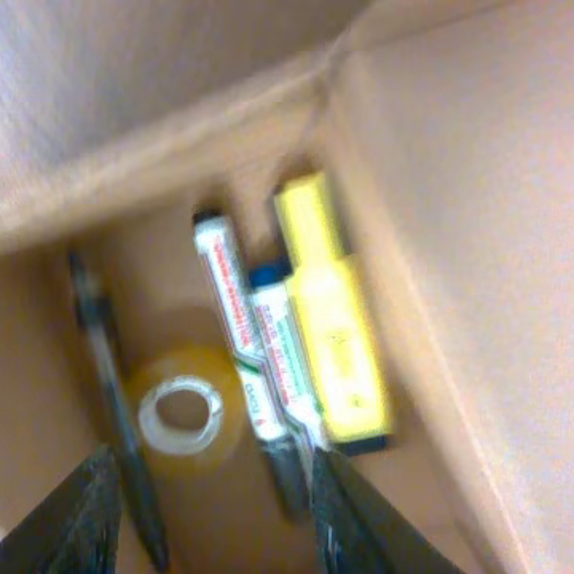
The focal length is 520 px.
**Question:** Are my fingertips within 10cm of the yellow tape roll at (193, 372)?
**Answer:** No

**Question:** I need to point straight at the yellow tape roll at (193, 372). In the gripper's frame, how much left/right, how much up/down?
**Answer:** Left: 1.2cm and down: 5.8cm

